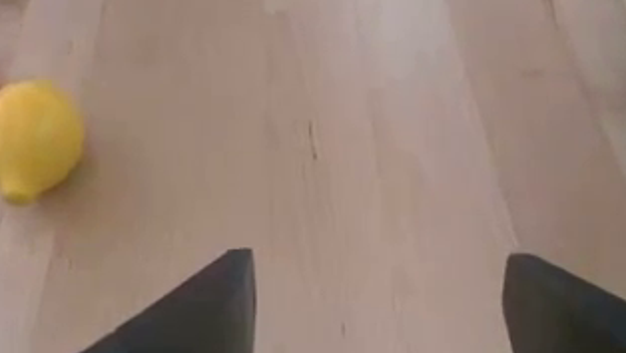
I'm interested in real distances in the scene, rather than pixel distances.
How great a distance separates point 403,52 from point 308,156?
0.251 ft

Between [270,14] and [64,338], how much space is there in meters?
0.194

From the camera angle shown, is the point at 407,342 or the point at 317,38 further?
the point at 317,38

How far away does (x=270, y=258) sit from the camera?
0.844ft

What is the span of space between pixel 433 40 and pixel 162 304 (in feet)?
0.865

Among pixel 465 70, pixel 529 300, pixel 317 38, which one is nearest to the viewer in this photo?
pixel 529 300

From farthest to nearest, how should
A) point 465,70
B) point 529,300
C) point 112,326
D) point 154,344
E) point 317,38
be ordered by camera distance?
1. point 317,38
2. point 465,70
3. point 112,326
4. point 529,300
5. point 154,344

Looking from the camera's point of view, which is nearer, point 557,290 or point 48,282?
point 557,290

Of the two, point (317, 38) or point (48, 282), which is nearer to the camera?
point (48, 282)

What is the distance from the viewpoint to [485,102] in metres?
0.291

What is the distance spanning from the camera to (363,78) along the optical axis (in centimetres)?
31.1

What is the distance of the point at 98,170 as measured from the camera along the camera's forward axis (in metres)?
0.299

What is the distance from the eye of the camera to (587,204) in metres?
0.252

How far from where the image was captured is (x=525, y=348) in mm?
99

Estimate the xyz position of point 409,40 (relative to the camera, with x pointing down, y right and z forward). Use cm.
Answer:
(-6.7, 4.8, 32.3)

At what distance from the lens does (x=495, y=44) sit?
1.024ft

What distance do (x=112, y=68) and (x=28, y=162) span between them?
89 millimetres

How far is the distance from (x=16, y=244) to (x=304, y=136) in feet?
0.436

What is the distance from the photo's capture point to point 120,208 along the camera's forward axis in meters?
0.284

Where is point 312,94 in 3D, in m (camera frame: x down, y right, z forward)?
(-0.039, 0.000, 0.310)

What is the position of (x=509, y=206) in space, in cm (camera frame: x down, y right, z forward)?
(1.2, 7.8, 25.6)

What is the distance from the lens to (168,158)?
0.975ft

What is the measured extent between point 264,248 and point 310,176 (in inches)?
1.53
